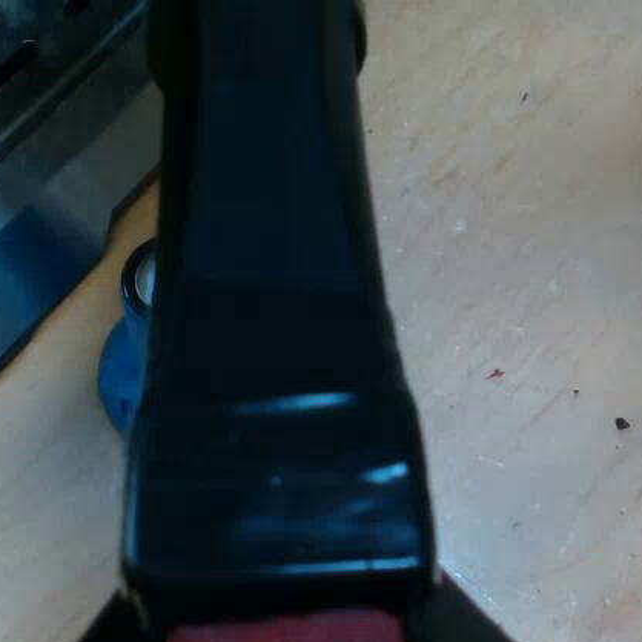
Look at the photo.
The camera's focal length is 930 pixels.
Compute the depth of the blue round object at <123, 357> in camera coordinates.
26.3 centimeters
